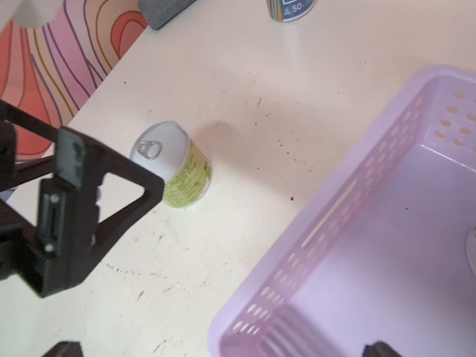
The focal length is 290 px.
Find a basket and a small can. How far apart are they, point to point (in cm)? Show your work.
Basket: pixel (362, 277), depth ≈ 25.3 cm
Small can: pixel (164, 150), depth ≈ 31.5 cm
Offset in the image plane ≈ 21.8 cm
Depth offset = 31.5 - 25.3 = 6.2 cm
Straight-line distance = √(offset in the image plane² + depth offset²) = √(21.8² + 6.2²) = 22.7 cm
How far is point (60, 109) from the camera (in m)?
0.547
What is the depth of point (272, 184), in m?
0.321
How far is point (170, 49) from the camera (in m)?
0.490
